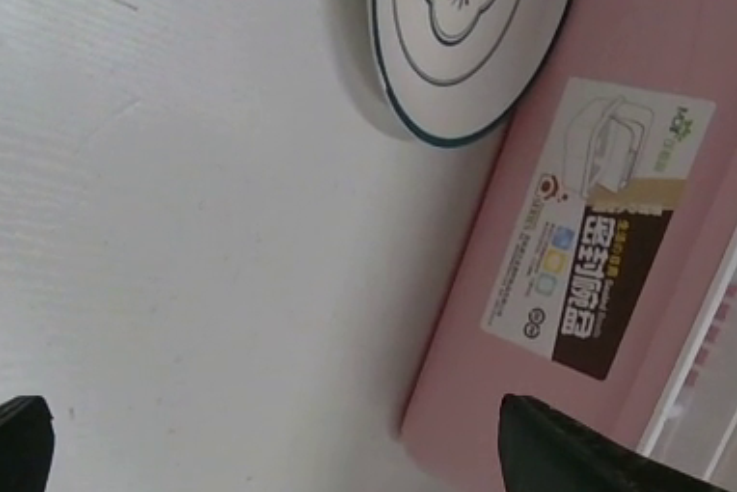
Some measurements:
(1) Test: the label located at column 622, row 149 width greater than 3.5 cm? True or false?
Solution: True.
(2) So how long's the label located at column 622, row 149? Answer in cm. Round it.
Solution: About 15 cm.
